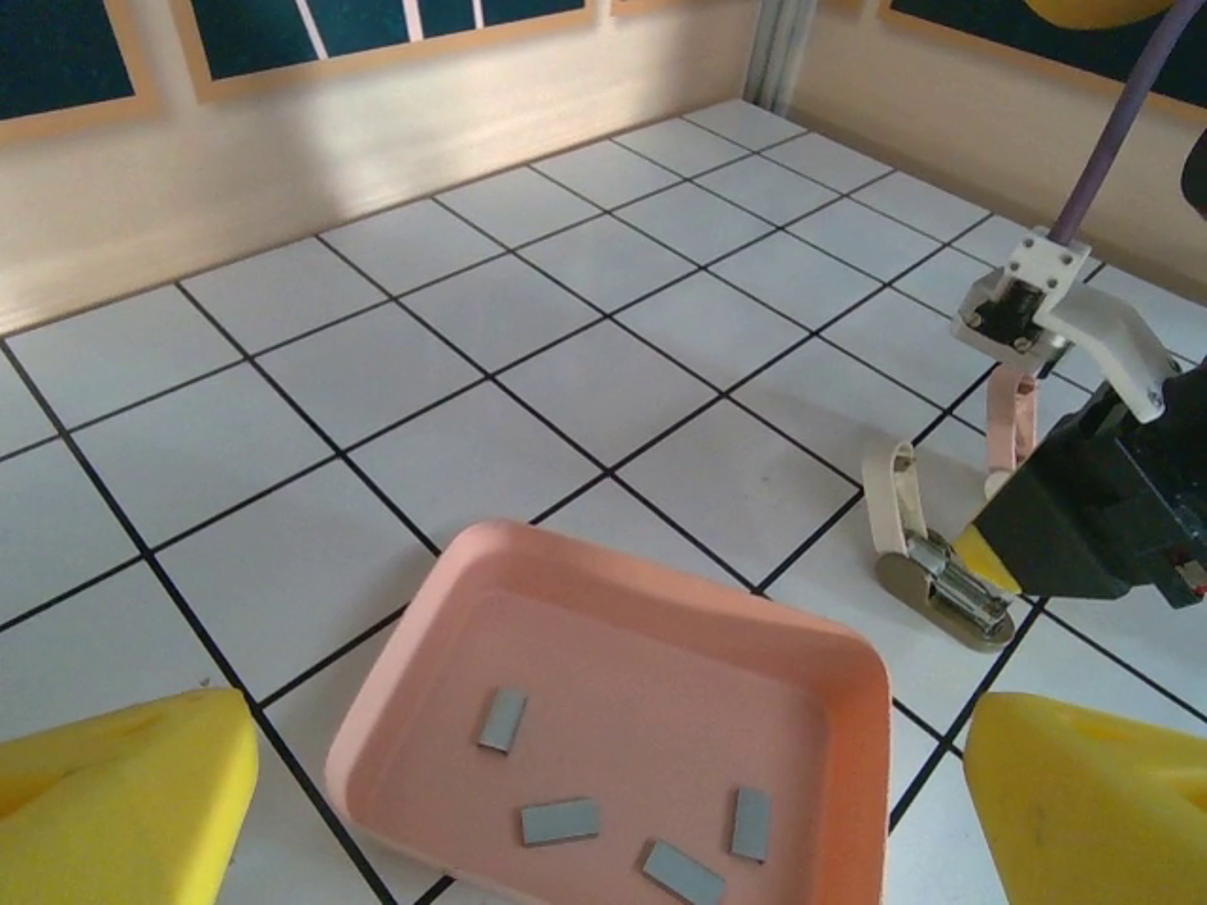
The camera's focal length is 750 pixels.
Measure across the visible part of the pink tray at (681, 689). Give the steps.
Real size ≈ 18.4 cm
Edges: (374, 669), (884, 820)
Apparent size = √((884 - 374)² + (820 - 669)²) = 532 px
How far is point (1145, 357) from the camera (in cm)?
25.9
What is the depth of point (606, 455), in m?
0.409
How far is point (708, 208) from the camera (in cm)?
61.6
